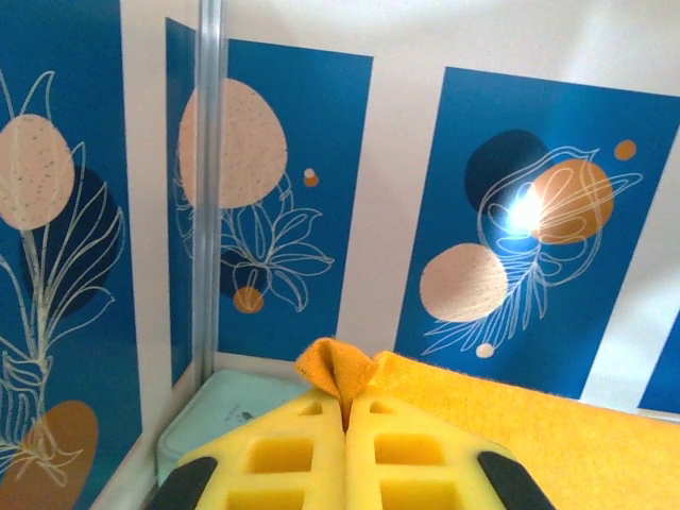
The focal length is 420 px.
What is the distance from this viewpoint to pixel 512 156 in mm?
739

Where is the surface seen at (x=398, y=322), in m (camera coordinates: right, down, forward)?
(0.119, 0.138, 0.852)

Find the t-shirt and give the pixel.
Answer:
[338,367]

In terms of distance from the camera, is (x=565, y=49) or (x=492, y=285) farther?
(x=492, y=285)

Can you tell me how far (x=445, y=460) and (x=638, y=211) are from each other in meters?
0.878

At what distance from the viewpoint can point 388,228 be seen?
31.19 inches

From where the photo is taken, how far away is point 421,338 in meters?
0.861

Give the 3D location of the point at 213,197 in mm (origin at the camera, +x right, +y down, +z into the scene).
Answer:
(-237, -107, 775)

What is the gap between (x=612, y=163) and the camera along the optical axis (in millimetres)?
733

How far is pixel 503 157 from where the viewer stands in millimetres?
740

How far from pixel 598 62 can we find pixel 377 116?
375 mm

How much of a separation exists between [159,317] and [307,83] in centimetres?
46.3

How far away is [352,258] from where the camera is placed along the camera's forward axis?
32.06 inches

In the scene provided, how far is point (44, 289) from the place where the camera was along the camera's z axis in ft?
1.320

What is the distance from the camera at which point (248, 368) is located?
35.54 inches

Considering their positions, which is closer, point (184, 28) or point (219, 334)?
point (184, 28)

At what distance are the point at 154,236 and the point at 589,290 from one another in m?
0.791
